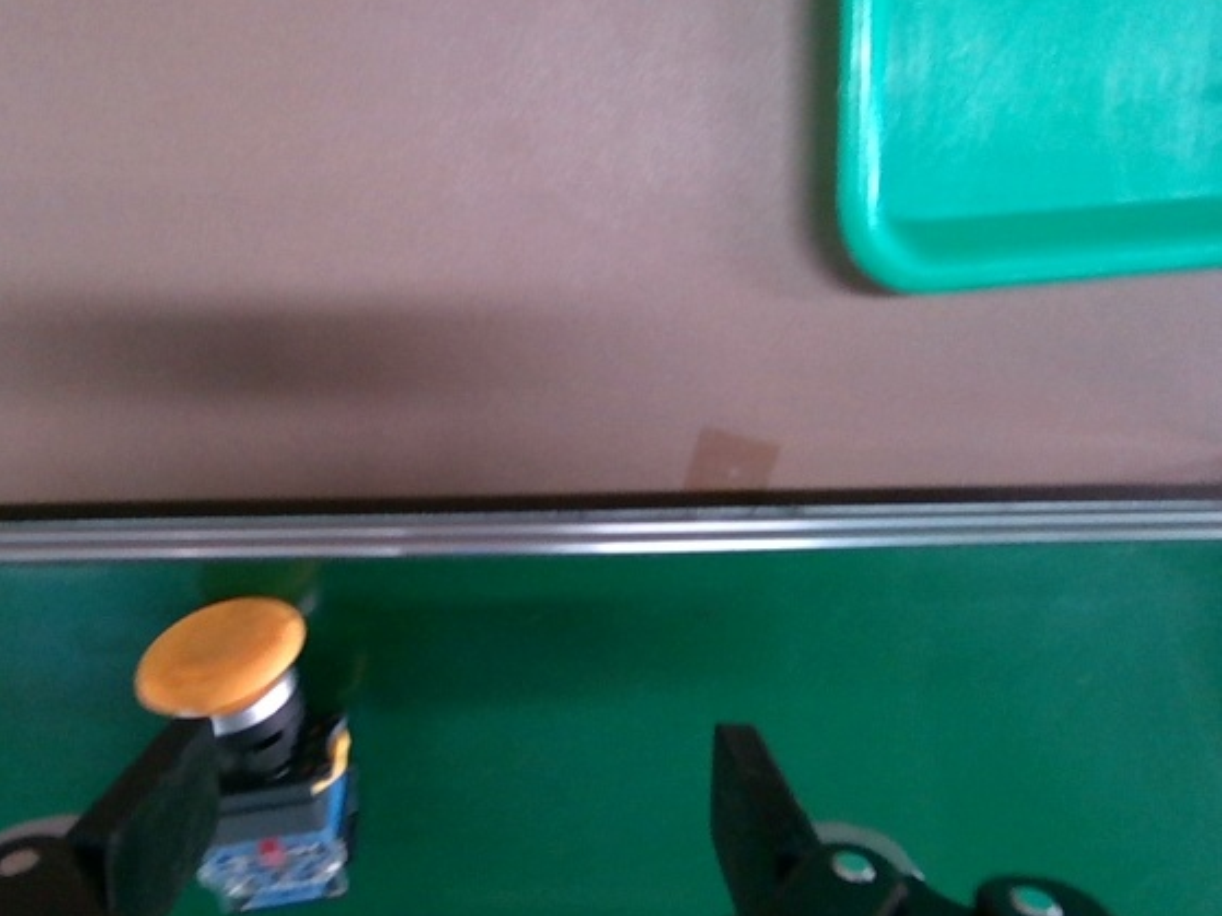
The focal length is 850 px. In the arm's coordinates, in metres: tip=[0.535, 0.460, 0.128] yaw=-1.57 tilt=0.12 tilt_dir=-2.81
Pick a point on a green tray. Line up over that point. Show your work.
Green tray: at (1030, 130)
Spot straight below the gripper: (476, 602)
Gap right in the image: about 0.180 m
Gap up in the image: about 0.130 m
Image right, in the arm's axes = (cos(yaw), sin(yaw)) = (cos(-1.57), sin(-1.57)) = (0.001, -1.000)
Image up, in the arm's axes = (-sin(yaw), cos(yaw)) = (1.000, 0.001)
Move = gap right * image right + gap up * image up = 0.180 * (0.001, -1.000) + 0.130 * (1.000, 0.001) = (0.130, -0.180) m
New position = tip + move = (0.535, 0.460) + (0.130, -0.180) = (0.665, 0.280) m
Distance to move = sqrt(0.130^2 + (-0.180)^2) = 0.222 m
Lined up before the move (within 0.02 m)? 0.222 >= 0.02, so no
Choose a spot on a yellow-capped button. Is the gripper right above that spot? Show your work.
Yellow-capped button: at (228, 652)
Spot straight below the gripper: (476, 602)
Gap right in the image: about -0.064 m
Gap up in the image: about -0.007 m
Image right, in the arm's axes = (cos(yaw), sin(yaw)) = (cos(-1.57), sin(-1.57)) = (0.001, -1.000)
Image up, in the arm's axes = (-sin(yaw), cos(yaw)) = (1.000, 0.001)
Move = gap right * image right + gap up * image up = -0.064 * (0.001, -1.000) + (-0.007) * (1.000, 0.001) = (-0.007, 0.064) m
New position = tip + move = (0.535, 0.460) + (-0.007, 0.064) = (0.528, 0.524) m
Distance to move = sqrt((-0.007)^2 + 0.064^2) = 0.064 m
Lined up (within 0.02 m)? 0.064 >= 0.02, so no
